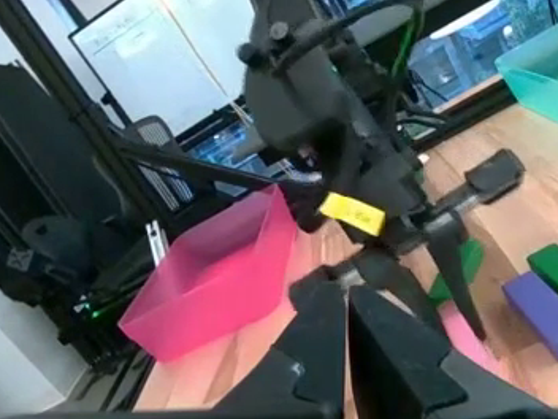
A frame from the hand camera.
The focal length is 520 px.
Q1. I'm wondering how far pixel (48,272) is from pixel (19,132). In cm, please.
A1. 207.7 centimeters

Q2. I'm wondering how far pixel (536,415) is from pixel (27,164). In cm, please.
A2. 289.6 centimeters

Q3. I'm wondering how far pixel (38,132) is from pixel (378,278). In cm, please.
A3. 287.9 centimeters

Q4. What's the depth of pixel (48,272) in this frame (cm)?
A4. 89.0 centimeters

